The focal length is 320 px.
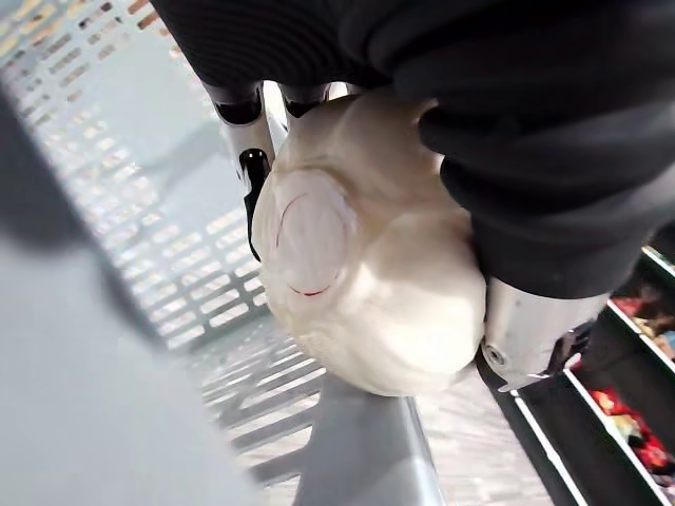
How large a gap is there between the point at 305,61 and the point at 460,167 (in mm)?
48

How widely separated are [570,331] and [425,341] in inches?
1.31

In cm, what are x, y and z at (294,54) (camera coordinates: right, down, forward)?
(-1.2, -5.0, 7.6)

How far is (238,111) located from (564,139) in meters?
0.11

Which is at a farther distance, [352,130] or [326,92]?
[326,92]

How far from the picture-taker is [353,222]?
0.08 metres

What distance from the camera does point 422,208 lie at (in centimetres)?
7.7

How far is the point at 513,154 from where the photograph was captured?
0.160ft

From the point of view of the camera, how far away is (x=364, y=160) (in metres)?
0.08

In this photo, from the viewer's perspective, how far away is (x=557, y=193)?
51 millimetres

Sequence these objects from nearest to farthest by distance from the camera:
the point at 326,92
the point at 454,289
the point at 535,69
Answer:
the point at 535,69 < the point at 454,289 < the point at 326,92

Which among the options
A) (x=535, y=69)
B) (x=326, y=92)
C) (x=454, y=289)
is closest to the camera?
(x=535, y=69)

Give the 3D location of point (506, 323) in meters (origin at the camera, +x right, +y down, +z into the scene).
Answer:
(0.039, 0.015, 0.079)

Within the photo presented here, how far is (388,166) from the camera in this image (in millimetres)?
76

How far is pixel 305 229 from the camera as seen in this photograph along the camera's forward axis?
3.27 inches

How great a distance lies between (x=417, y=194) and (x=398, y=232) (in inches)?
0.40

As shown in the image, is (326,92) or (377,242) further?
(326,92)

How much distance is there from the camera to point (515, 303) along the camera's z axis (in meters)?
0.07

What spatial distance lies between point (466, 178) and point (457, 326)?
3.8cm

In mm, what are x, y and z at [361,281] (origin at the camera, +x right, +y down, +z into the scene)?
(4, 5, 76)

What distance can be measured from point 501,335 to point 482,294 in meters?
0.01

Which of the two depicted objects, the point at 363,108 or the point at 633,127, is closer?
the point at 633,127

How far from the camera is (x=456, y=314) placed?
0.08m
